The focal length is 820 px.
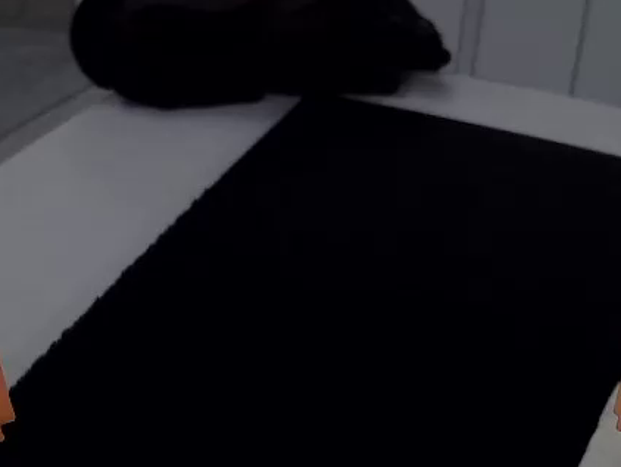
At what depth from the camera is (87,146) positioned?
2.485 feet

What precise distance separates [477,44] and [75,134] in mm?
2965

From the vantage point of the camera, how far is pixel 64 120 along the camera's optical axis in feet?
9.76

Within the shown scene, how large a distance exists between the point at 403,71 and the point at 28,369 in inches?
30.78

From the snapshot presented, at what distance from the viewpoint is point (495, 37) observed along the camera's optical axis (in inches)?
135.60

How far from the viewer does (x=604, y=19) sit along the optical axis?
10.694 feet

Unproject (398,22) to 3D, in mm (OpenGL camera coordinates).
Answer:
(103, 249, -930)

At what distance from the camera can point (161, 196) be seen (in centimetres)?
67.3

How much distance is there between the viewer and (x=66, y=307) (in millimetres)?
512

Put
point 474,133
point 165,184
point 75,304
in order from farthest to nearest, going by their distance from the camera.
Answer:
point 474,133 > point 165,184 > point 75,304

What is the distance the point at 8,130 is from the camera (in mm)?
2824

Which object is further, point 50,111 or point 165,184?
point 50,111

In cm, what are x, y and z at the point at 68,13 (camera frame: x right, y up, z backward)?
(-130.3, 117.1, -404.3)

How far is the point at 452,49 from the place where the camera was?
11.561 ft

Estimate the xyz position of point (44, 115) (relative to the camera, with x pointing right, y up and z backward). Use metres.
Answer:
(-1.037, 0.456, -2.988)

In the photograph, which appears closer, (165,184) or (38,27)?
(165,184)

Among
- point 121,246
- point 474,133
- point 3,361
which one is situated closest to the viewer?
point 3,361

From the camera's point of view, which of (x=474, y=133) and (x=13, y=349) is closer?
(x=13, y=349)

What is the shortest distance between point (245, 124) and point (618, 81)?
116.15 inches

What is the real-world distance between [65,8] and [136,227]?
380.6cm

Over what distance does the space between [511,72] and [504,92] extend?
2567 mm

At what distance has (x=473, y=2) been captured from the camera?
11.153 feet

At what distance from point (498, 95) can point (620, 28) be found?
8.444 ft
